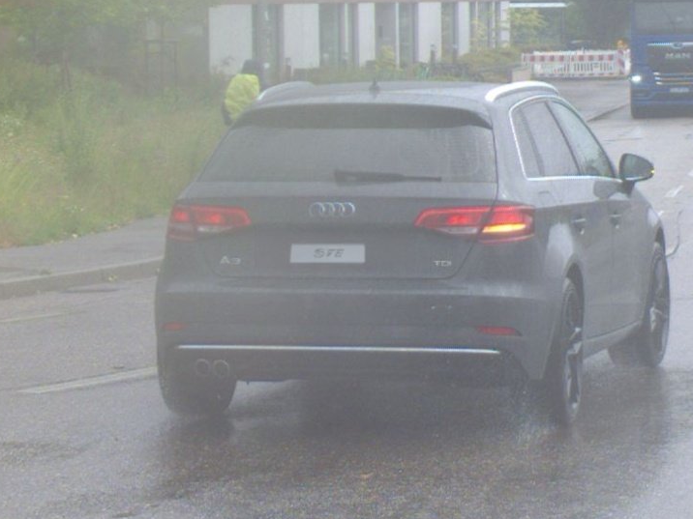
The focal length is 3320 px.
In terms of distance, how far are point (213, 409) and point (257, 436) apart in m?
0.30

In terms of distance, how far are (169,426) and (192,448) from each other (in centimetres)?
29

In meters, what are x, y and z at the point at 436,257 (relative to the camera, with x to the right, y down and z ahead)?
(0.36, -0.01, 13.01)

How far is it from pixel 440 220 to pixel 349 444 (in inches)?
37.1

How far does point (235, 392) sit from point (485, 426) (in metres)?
1.00

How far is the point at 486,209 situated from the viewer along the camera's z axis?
13.1 m

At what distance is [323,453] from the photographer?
13.1 m

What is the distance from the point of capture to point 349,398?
12956mm

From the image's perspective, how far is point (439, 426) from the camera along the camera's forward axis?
13103 mm

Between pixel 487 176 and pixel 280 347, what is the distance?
1.05 metres

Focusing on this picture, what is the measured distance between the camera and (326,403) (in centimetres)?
1305

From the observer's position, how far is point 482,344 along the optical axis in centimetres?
1292

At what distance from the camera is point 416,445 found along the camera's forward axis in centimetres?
1294

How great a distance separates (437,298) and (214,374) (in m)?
0.98

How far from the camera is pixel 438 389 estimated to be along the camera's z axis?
1297cm

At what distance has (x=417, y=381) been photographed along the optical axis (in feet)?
42.9

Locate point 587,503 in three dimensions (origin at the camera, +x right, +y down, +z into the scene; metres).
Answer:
(0.81, 0.81, 11.17)

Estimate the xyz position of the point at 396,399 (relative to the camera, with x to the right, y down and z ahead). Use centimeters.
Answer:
(20, 55, 1310)
